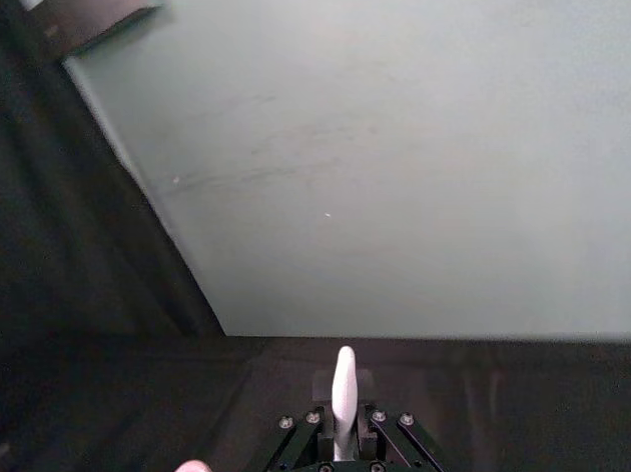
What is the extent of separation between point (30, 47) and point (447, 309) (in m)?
0.948

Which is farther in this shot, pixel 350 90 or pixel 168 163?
pixel 168 163

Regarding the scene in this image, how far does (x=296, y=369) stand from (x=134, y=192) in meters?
0.612

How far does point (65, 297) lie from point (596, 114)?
1.018 meters

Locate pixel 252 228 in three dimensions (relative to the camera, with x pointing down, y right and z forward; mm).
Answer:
(-16, -135, 856)

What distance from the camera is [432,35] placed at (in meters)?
0.558

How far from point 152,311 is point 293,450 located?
0.940 meters

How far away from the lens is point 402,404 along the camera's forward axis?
381mm

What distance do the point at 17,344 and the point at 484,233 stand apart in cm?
92.6

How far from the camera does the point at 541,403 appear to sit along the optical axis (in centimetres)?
33.3

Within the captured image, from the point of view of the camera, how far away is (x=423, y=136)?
2.075ft

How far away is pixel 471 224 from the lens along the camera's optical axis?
2.224 ft

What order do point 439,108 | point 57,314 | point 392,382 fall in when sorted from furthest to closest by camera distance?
point 57,314, point 439,108, point 392,382

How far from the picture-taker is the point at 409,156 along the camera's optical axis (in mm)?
656

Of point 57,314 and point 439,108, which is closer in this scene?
point 439,108

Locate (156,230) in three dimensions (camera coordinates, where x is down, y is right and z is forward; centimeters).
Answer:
(-1.3, -36.3, 89.9)

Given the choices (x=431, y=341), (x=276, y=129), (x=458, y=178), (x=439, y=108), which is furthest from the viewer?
(x=276, y=129)

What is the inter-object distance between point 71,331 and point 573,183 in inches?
37.01

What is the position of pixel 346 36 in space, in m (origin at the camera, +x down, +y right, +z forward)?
(-0.304, 0.047, 0.597)

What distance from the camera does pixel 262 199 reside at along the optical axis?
0.807m

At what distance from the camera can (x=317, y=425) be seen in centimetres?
12.9

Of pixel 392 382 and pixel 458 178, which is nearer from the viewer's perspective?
pixel 392 382

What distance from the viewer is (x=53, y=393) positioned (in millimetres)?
600
